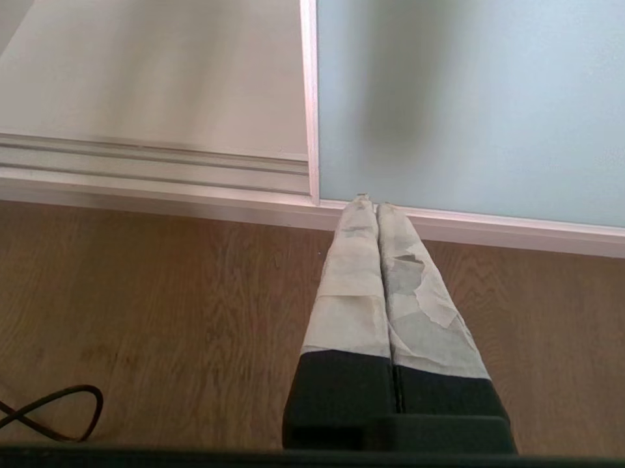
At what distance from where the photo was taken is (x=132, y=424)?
647 mm

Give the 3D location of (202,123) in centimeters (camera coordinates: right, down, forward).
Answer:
(-20.4, -20.8, 79.7)

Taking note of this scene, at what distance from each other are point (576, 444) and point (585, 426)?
0.034 m

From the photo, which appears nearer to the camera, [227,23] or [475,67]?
[475,67]

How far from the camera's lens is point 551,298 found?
72.9 cm

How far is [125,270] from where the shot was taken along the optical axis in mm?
755

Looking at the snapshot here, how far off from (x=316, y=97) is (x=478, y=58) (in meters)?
0.184

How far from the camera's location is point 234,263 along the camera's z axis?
29.88 inches

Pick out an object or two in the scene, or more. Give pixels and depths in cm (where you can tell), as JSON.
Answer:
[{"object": "wooden floor", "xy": [176, 293], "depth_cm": 73.6}, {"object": "black cable", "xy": [16, 415]}]

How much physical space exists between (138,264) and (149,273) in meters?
0.027

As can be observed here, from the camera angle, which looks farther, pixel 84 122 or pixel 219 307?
pixel 84 122

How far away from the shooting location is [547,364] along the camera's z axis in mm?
679

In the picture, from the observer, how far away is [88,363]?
686 mm

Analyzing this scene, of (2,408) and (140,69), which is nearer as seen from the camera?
(2,408)

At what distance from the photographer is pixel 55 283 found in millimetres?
744

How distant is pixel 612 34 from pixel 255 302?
604 millimetres

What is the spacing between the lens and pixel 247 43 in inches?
34.55

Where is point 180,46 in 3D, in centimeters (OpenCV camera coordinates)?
(-27.1, -38.6, 87.5)
